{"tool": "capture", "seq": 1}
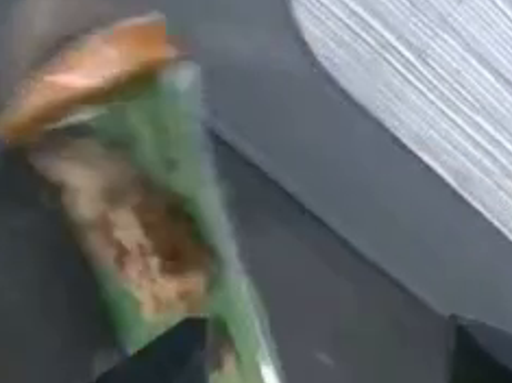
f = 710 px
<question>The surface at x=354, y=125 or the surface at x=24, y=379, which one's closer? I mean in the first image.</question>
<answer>The surface at x=24, y=379.</answer>
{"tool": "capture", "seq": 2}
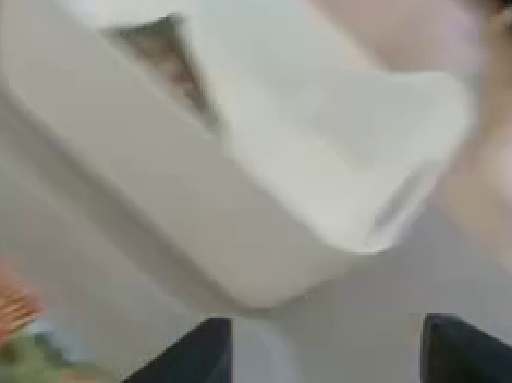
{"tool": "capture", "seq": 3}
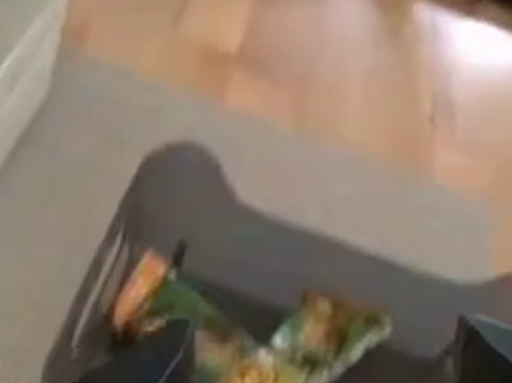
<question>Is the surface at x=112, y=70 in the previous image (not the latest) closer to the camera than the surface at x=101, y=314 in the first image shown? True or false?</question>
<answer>False.</answer>
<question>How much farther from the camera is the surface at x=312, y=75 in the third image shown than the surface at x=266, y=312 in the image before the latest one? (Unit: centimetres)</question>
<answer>16.2 cm.</answer>
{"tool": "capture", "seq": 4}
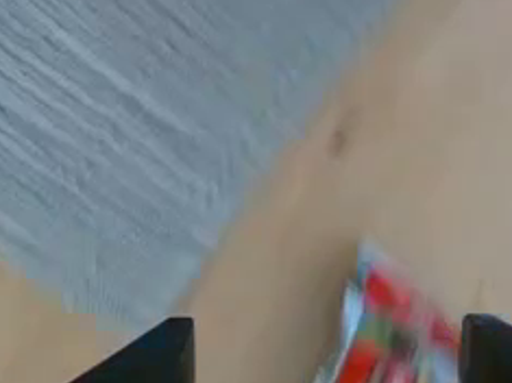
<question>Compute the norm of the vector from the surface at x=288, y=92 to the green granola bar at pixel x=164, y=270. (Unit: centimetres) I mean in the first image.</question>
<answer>About 6.5 cm.</answer>
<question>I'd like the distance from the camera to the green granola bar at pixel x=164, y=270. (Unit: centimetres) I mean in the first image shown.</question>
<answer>About 15.9 cm.</answer>
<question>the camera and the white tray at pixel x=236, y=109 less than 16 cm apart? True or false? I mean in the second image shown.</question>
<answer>False.</answer>
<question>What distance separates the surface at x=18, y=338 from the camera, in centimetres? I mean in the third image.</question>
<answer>About 30.9 cm.</answer>
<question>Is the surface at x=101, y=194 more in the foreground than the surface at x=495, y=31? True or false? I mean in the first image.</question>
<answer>True.</answer>
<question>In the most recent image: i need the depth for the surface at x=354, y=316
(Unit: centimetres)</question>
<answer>About 16.2 cm.</answer>
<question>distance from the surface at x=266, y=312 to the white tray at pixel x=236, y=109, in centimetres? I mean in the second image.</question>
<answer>About 11.3 cm.</answer>
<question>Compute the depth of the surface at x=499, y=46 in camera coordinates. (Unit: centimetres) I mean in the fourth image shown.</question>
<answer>About 16.4 cm.</answer>
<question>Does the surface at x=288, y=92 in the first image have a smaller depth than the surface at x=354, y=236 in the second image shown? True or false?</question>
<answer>True.</answer>
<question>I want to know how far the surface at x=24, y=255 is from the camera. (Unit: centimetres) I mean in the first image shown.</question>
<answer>About 16.8 cm.</answer>
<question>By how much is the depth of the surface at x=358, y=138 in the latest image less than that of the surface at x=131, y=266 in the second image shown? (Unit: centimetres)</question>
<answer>14.7 cm.</answer>
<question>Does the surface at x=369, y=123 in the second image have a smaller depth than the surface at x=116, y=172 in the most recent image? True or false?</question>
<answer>False.</answer>
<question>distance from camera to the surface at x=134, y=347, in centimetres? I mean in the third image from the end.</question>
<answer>About 29.0 cm.</answer>
